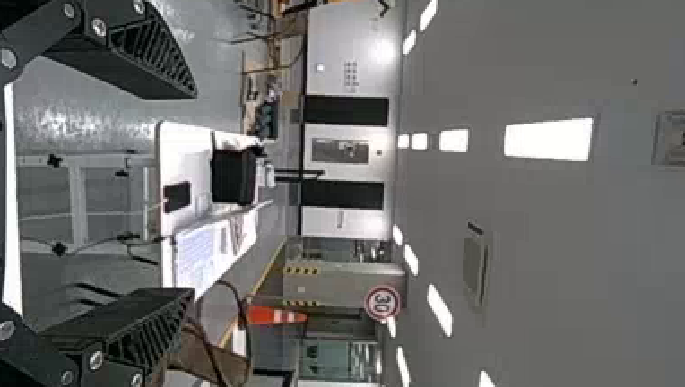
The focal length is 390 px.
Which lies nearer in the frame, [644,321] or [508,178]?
[644,321]

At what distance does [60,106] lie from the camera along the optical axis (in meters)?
1.62

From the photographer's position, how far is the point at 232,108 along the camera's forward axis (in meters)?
3.92

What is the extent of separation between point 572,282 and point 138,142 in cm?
278.4

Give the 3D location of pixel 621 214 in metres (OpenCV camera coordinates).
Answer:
(1.470, 0.110, 2.070)

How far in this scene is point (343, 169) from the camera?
827.0 centimetres

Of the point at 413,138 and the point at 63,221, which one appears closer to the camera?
the point at 63,221

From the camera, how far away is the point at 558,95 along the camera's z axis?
8.824 ft

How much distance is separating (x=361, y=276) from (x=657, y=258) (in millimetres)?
6194

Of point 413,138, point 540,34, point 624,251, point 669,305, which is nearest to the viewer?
point 669,305

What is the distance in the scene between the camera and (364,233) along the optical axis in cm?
840.4

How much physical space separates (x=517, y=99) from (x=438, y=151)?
2.38 metres

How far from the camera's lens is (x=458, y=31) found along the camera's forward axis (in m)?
4.94

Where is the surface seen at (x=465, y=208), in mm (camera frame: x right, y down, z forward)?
(1404, 176, 4489)

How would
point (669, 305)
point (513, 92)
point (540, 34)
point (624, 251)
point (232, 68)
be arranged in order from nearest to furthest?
point (669, 305), point (624, 251), point (540, 34), point (513, 92), point (232, 68)

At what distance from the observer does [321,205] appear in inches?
327.83

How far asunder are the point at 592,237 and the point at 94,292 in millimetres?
2718

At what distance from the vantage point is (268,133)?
17.406 feet

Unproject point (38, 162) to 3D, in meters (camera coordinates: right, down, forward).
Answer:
(-0.929, -0.096, 1.153)

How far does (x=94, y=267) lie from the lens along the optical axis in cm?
186.1

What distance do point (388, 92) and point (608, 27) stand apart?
6099 mm

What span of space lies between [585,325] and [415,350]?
4.69 meters

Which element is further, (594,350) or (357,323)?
(357,323)
